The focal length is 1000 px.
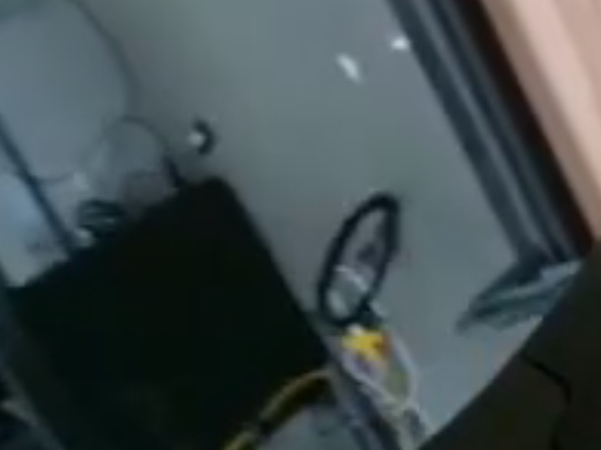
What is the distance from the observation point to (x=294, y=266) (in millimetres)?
2585

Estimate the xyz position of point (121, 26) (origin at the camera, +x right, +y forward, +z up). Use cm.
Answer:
(-42.2, 261.0, 49.2)

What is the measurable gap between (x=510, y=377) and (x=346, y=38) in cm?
195.0

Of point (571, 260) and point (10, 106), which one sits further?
point (10, 106)

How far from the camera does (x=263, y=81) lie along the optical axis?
2278 mm

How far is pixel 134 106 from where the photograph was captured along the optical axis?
2759mm

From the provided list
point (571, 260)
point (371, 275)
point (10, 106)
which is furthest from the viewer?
point (10, 106)

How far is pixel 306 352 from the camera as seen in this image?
2611mm

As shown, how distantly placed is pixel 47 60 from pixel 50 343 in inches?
35.60

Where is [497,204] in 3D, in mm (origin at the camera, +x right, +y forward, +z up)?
(109, 556, 10)

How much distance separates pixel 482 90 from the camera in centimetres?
47.7

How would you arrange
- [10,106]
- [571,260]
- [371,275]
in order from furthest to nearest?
[10,106] → [371,275] → [571,260]

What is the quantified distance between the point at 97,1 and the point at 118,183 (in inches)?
23.96

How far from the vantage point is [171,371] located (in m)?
2.489

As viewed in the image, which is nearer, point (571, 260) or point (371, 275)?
point (571, 260)

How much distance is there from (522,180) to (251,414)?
2.095 metres

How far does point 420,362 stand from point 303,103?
669 mm

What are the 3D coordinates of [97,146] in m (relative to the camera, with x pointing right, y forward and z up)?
(-0.543, 3.027, 0.228)

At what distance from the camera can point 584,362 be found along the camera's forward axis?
0.073 meters

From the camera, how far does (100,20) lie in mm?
2667

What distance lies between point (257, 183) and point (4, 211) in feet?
3.142

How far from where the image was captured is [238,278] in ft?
8.564
